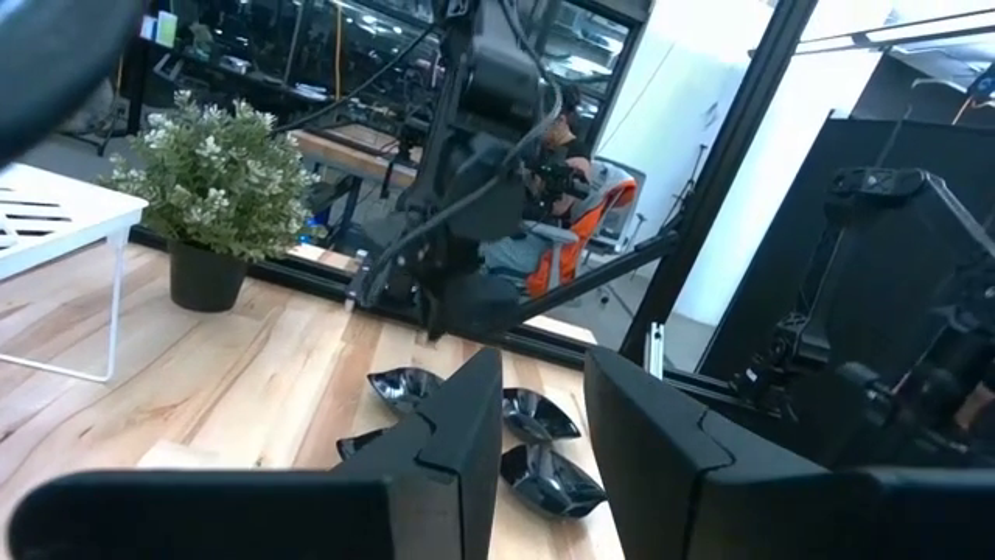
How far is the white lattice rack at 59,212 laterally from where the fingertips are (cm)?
left: 28.5cm

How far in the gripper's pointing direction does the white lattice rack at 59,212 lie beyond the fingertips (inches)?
about 8.2in

